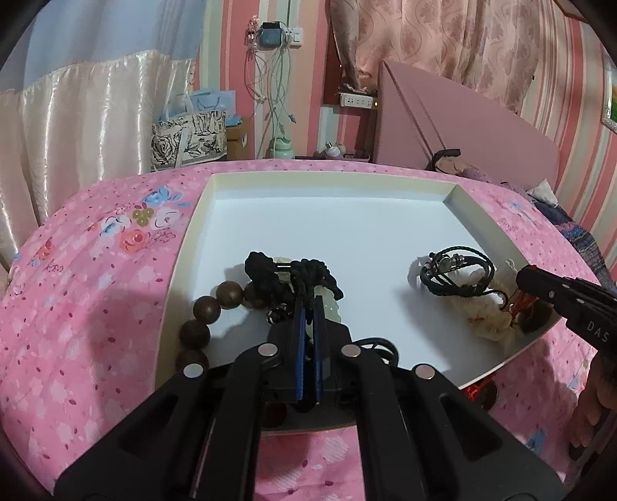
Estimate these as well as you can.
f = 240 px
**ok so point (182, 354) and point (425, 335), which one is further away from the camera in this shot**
point (425, 335)

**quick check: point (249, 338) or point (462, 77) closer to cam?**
point (249, 338)

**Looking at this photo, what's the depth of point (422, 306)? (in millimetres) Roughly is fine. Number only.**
169

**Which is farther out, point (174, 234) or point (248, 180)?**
point (248, 180)

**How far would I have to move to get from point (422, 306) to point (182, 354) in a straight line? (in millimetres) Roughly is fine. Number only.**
174

